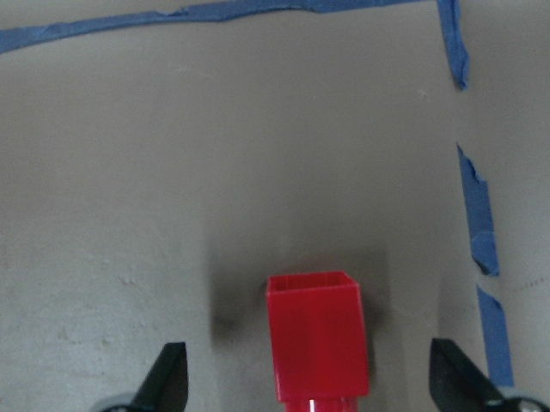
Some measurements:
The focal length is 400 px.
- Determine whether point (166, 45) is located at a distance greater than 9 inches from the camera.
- Nope.
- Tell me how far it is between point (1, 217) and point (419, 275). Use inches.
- 6.8 inches.
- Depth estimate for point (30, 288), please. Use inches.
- 6.4 inches.
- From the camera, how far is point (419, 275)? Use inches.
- 6.4 inches.
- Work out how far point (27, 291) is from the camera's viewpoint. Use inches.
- 6.4 inches.
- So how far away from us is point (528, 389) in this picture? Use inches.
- 6.4 inches.
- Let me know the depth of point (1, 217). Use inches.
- 6.4 inches.
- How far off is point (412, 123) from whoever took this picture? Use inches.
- 6.4 inches.
